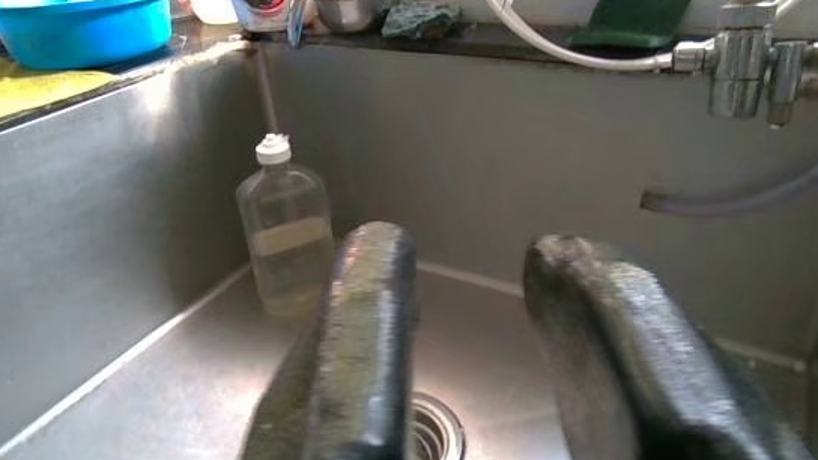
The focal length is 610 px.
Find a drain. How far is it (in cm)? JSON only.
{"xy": [438, 432], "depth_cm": 43.7}
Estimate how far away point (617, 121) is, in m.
0.429
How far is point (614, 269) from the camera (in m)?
0.077
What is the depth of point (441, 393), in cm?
47.1
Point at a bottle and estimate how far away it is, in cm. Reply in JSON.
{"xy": [284, 209], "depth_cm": 51.6}
